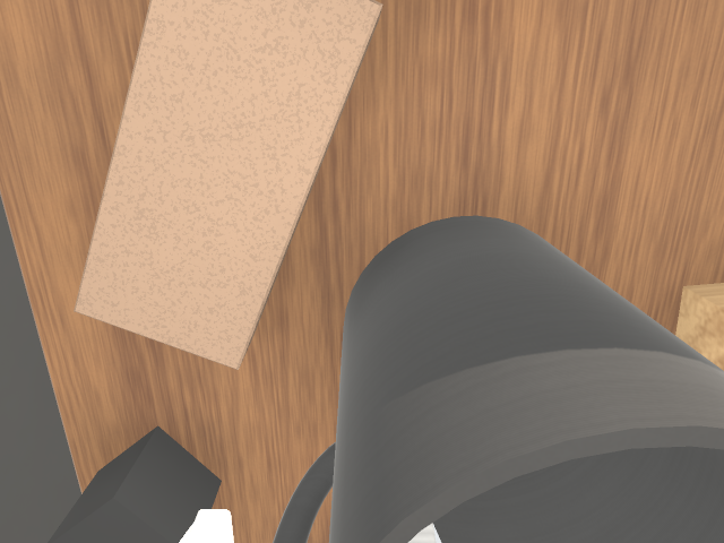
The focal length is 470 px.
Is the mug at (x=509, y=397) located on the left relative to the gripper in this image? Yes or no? No
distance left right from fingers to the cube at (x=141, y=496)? Left 6.6 centimetres
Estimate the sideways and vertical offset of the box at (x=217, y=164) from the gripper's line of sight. Left 3.0 centimetres; up 7.5 centimetres
